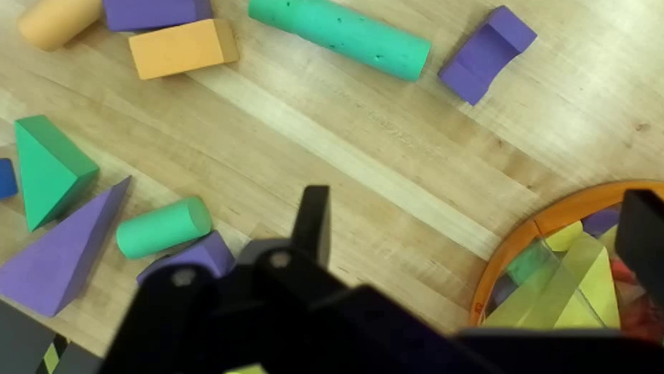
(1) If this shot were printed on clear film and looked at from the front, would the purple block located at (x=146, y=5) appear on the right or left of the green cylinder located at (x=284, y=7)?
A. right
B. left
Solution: B.
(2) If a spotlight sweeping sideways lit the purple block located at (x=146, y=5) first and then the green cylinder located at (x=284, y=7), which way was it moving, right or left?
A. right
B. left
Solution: A.
